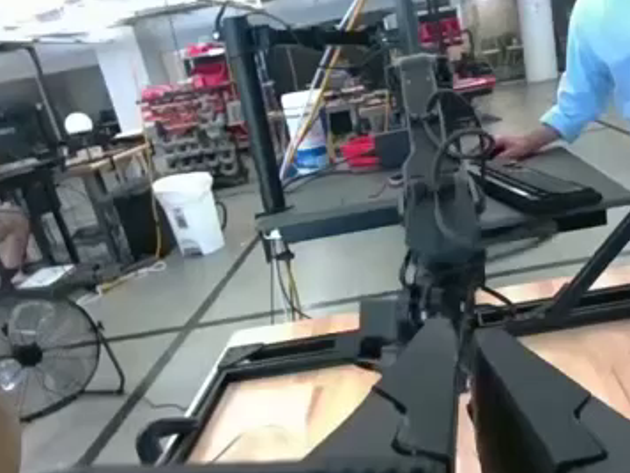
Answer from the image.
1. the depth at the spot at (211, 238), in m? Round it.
3.73 m.
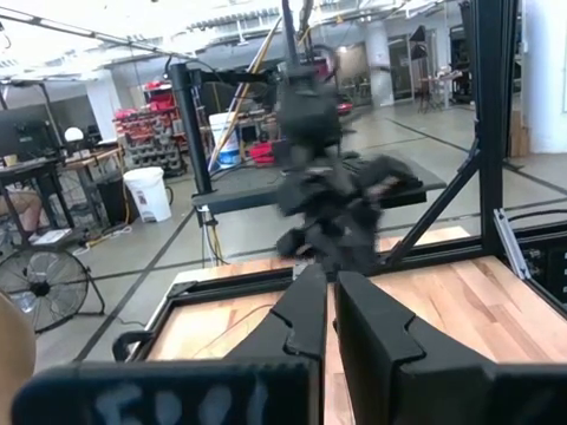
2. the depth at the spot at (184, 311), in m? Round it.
0.70 m.
